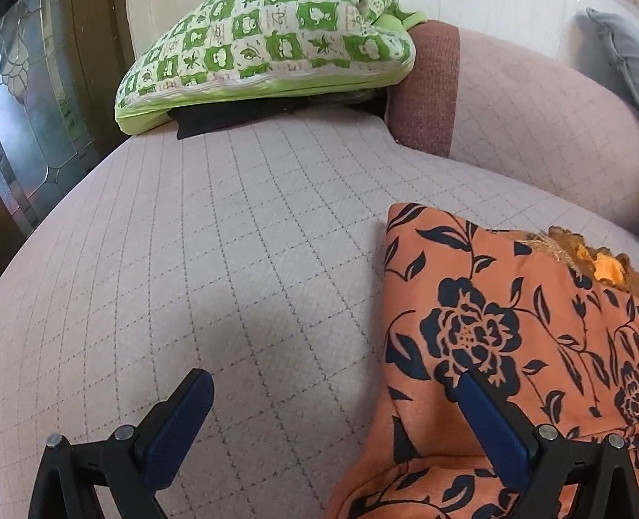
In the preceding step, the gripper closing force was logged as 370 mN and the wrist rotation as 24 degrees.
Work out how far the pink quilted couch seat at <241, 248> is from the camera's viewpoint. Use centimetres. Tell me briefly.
It's 23.5 cm away.
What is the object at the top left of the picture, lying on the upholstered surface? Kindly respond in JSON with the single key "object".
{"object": "pillow"}
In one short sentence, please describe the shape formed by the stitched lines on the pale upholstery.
The stitched lines form diamond shapes.
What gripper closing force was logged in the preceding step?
370 mN
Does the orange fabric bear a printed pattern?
Yes, it does.
